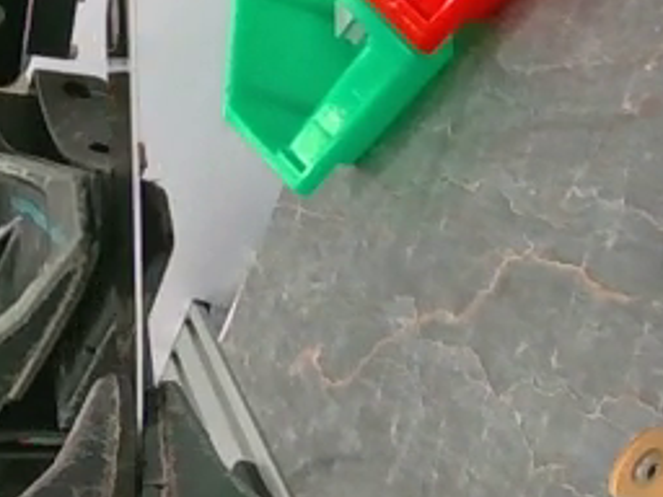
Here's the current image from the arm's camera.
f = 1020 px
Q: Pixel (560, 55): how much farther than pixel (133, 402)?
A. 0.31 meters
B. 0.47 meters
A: A
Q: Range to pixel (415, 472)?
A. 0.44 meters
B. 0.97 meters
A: A
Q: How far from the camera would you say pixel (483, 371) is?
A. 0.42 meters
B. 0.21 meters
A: A
